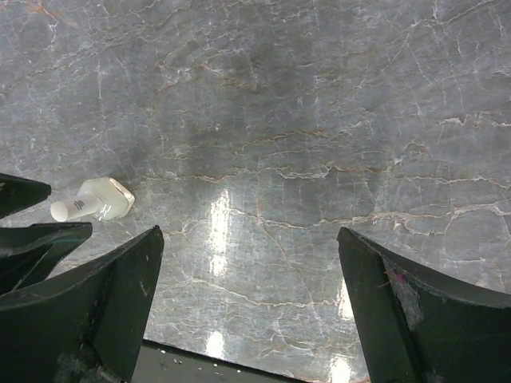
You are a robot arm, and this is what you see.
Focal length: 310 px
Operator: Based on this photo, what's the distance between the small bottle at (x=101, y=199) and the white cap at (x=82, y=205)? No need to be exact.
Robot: roughly 2 cm
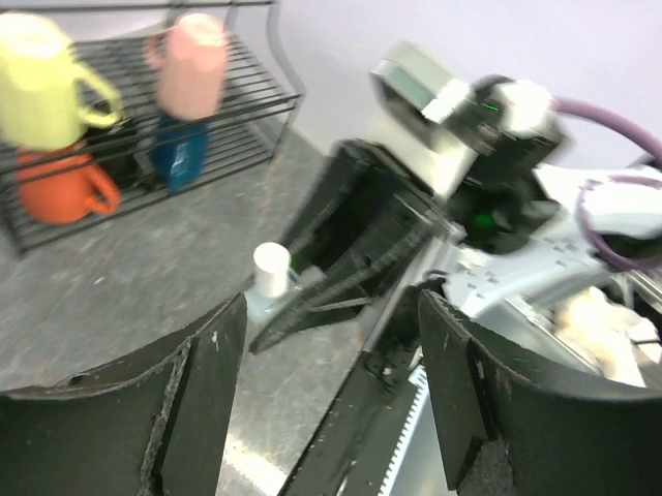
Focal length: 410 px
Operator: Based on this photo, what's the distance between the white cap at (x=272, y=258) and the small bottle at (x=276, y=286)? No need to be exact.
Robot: roughly 2 cm
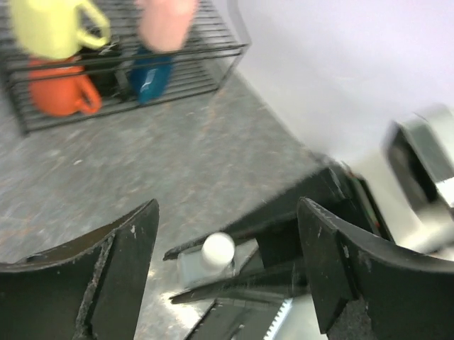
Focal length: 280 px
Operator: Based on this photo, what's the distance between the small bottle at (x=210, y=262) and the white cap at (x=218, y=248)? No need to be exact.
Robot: roughly 1 cm
